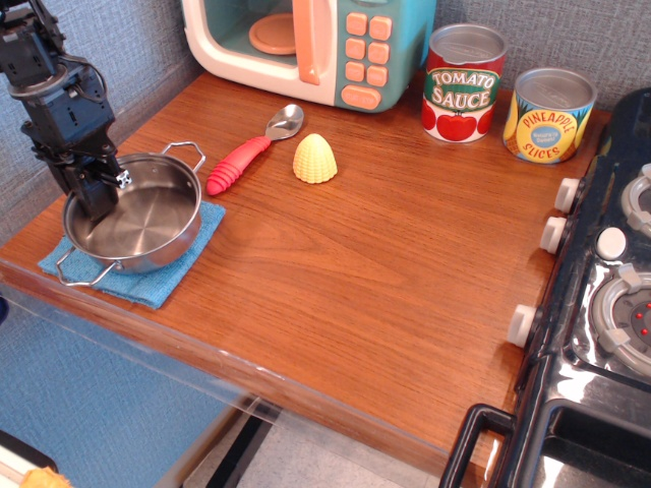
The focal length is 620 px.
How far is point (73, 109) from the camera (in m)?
0.421
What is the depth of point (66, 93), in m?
0.413
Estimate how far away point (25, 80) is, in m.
0.397
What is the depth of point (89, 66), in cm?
42.2
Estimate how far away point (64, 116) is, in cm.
41.7
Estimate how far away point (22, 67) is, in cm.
39.2
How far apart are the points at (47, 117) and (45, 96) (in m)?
0.015
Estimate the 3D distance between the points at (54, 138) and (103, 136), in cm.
3.2
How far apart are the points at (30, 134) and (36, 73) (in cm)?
6.9
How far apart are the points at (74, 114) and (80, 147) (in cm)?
2.4
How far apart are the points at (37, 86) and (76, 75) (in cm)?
2.9
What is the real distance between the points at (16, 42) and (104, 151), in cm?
8.2
